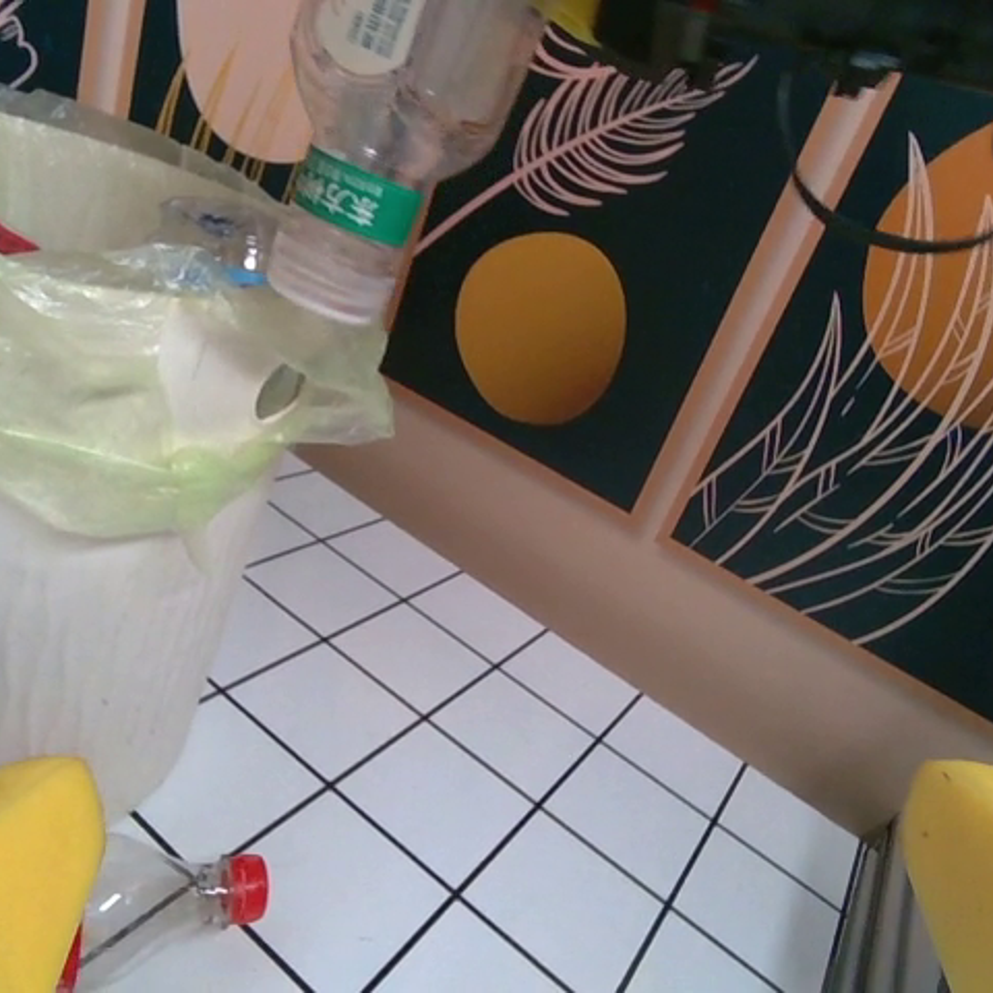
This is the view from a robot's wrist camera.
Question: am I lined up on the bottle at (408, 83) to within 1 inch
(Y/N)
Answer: N.

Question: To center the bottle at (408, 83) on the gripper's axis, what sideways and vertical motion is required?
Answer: Left 2.7 cm, up 7.6 cm.

